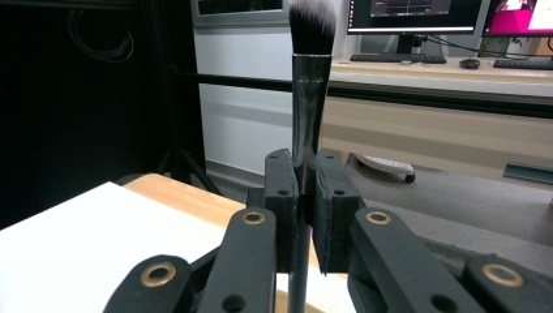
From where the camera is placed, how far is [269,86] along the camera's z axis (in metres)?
1.15

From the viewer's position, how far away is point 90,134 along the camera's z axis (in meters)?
1.30

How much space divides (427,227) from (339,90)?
2.825 feet

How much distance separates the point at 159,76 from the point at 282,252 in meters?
1.53

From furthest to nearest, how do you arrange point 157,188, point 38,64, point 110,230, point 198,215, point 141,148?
point 141,148, point 38,64, point 157,188, point 198,215, point 110,230

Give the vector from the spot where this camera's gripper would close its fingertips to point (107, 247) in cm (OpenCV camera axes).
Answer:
(-25.6, 12.7, 30.1)

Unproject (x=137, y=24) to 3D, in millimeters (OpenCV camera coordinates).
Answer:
(-683, -652, 1390)

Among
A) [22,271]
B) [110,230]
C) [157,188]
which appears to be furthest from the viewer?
[157,188]

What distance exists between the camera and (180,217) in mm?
478

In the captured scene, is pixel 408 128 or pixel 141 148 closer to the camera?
pixel 408 128

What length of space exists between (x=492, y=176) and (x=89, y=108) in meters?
1.76

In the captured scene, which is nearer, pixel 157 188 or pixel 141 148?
pixel 157 188

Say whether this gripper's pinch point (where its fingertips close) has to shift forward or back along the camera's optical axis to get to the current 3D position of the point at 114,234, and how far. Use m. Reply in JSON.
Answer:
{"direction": "forward", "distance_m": 0.327}

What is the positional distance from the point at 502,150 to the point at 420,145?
0.29 metres

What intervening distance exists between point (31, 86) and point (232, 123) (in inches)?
36.85

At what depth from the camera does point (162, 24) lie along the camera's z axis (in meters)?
1.35

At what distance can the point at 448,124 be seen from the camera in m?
1.16

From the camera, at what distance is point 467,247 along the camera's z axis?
1.26m

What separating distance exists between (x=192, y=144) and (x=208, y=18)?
0.68 metres

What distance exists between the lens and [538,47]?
1372 millimetres

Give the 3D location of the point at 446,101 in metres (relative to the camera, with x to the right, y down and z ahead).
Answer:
(0.519, -0.168, 0.856)

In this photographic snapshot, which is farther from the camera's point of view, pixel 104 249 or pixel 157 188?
pixel 157 188

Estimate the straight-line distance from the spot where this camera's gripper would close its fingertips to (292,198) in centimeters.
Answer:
3.4

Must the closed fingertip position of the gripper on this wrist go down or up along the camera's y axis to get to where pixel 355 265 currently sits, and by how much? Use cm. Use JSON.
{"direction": "down", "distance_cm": 2.3}

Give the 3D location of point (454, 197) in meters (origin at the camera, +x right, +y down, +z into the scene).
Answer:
(1.021, 0.237, 1.610)

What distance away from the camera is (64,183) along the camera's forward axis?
124.7cm

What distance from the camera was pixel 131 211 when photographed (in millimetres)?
494
